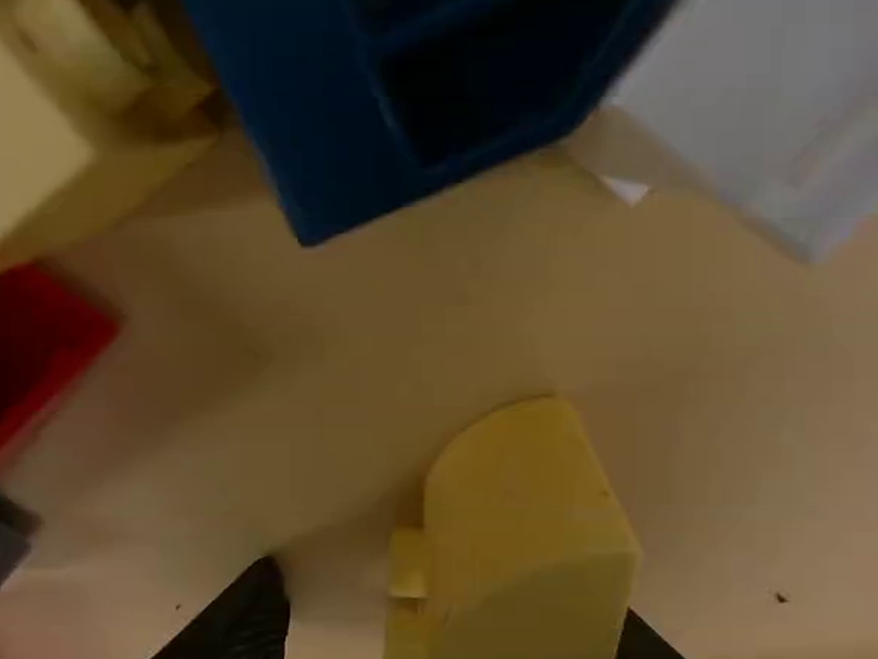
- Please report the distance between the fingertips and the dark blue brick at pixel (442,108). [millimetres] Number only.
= 77
